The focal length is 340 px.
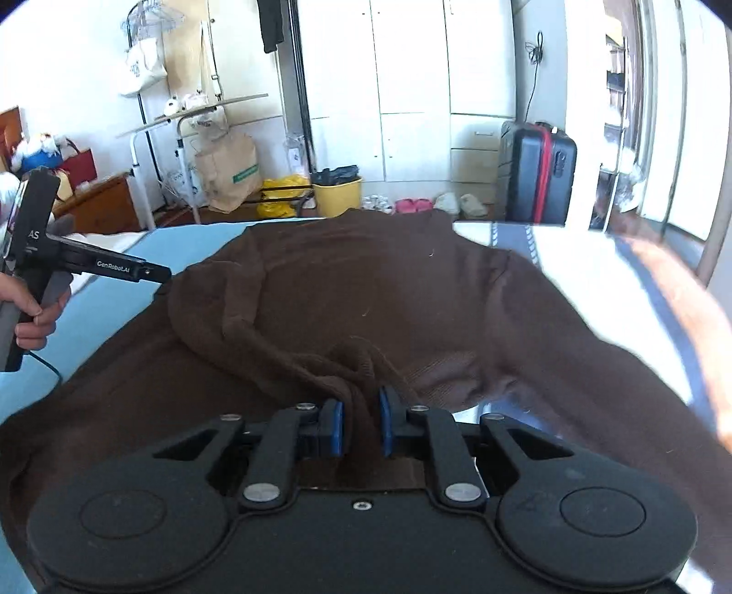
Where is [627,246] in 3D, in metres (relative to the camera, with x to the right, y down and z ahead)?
(0.389, -0.104, 0.378)

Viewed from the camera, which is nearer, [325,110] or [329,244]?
[329,244]

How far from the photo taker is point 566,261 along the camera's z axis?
0.36 meters

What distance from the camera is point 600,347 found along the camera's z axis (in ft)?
0.74

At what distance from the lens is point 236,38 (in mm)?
1361

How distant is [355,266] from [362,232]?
3.41 inches

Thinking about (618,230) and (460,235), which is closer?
(460,235)

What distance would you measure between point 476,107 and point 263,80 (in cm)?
117.3

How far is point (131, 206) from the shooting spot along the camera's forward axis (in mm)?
1237

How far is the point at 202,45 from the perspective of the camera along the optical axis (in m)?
1.38

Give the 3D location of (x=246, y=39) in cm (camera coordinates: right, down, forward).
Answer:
(-63.9, -156.8, 136.8)

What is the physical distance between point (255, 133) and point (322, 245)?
1756 mm

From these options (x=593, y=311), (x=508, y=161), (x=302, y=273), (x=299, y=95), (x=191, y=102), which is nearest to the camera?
(x=593, y=311)

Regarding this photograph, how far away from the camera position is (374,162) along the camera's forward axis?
170.0cm

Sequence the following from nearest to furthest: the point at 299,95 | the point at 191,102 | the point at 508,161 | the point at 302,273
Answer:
the point at 302,273 → the point at 508,161 → the point at 191,102 → the point at 299,95

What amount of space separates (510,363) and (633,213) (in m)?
2.56

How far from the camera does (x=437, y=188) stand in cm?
175.4

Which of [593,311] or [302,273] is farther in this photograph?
[302,273]

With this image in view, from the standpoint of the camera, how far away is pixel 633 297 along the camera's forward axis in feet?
0.93

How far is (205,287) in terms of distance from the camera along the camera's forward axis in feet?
1.07

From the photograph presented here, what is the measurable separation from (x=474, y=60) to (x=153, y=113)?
1.87 meters

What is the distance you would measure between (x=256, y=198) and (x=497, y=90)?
1443mm

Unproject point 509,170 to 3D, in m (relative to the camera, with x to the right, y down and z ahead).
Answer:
(0.471, -0.468, 0.936)
